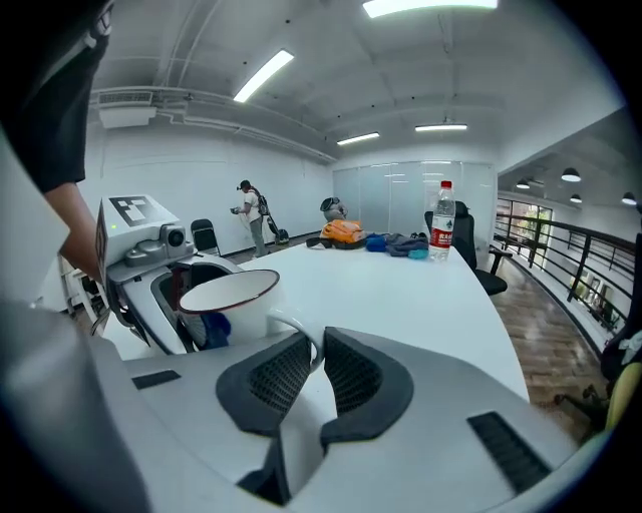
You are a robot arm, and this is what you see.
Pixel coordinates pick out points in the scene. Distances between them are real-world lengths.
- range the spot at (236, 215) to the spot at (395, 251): 3.95 m
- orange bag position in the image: (343, 231)
